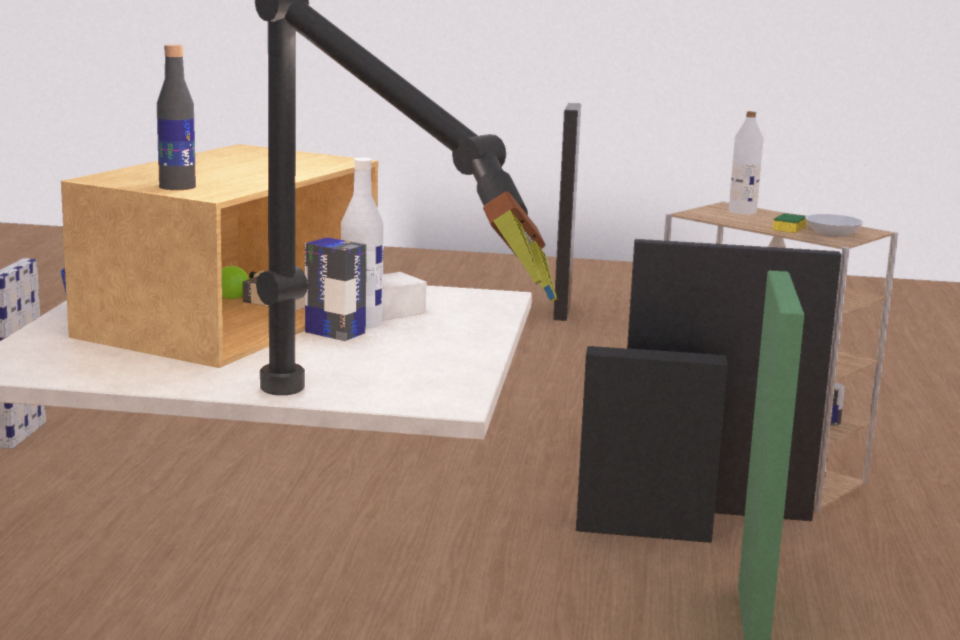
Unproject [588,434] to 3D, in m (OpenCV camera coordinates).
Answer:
(0.300, 0.316, 3.807)

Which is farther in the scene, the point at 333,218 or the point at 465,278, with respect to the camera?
the point at 465,278

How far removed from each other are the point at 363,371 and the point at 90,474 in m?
2.194

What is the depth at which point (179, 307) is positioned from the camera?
88.42 inches

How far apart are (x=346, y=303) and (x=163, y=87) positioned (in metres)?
0.474

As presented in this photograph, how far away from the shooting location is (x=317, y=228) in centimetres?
268.3

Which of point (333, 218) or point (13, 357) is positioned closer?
point (13, 357)

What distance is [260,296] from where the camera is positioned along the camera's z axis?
82.61 inches

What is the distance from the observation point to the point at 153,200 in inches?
87.31

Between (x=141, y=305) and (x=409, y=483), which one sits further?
(x=409, y=483)

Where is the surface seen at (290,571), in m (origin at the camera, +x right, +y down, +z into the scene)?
(-0.494, 0.656, 3.596)

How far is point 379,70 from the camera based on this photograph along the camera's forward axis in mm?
1955

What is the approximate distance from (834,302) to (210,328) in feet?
7.025

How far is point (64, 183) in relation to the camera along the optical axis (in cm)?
229.3

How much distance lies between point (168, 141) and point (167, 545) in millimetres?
1770

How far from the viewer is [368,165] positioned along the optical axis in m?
2.428

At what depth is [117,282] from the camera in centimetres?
229.2
